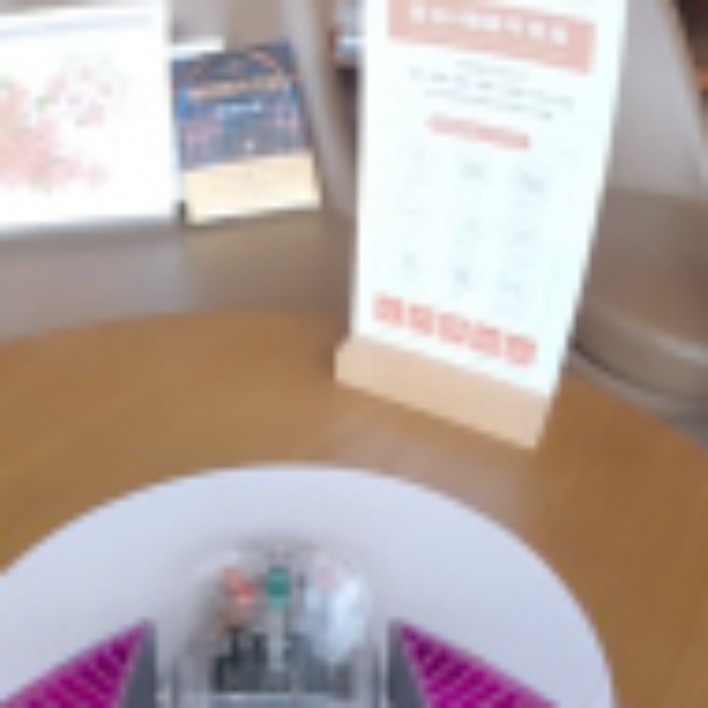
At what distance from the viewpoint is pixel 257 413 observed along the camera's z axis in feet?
1.002

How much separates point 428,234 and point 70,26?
2.122 feet

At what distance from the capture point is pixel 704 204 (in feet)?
3.065

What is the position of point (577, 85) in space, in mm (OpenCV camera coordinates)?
(86, -100, 220)

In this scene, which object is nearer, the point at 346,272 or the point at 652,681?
the point at 652,681

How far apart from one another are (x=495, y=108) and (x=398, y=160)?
50 mm

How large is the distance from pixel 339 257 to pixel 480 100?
1.367ft

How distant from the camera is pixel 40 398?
11.97 inches

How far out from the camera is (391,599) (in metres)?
0.222

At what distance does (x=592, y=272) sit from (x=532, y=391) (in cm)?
43.4

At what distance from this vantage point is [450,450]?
0.958ft

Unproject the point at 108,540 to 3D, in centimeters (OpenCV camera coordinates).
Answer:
(-9.5, 7.2, 23.4)

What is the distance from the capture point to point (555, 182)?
0.803ft

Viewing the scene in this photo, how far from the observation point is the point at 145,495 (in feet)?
0.839

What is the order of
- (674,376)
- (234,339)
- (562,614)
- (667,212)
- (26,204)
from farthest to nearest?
(667,212), (26,204), (674,376), (234,339), (562,614)

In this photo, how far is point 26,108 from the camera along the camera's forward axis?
0.678 metres

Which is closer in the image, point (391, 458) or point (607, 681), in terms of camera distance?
point (607, 681)

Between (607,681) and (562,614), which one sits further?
(562,614)

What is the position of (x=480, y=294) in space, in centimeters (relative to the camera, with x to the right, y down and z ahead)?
(5.7, -2.7, 28.8)

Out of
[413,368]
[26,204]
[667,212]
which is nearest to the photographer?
[413,368]

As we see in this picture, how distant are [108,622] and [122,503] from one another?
5.8 cm

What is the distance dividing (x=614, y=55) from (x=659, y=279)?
539 millimetres

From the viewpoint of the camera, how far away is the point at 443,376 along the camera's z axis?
312 millimetres
